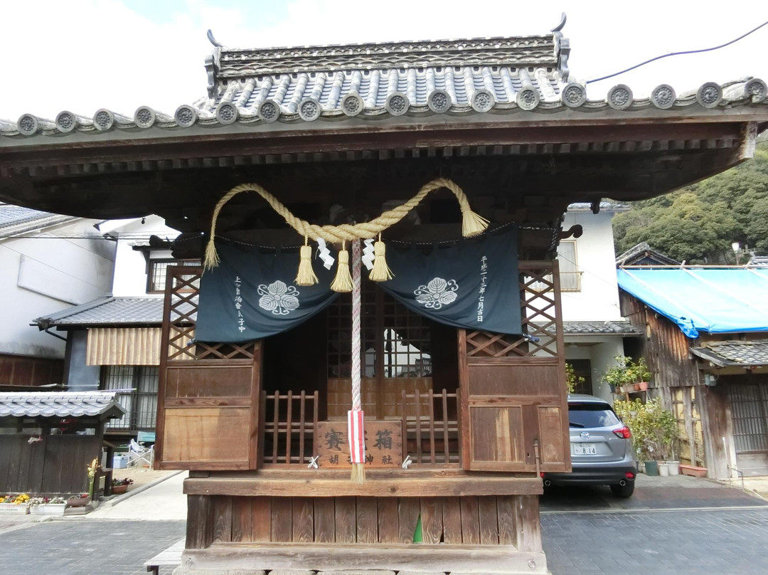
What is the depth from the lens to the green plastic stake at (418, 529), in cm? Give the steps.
Edge pixels: (418, 514), (418, 543)
Real size across the view ~ 31.2 cm
Size in pixels = 543 - 514 = 29 px
Focal length ~ 500 px
Depth = focal length * real size / size in pixels = 500 * 31.2 / 29 = 537.9 cm
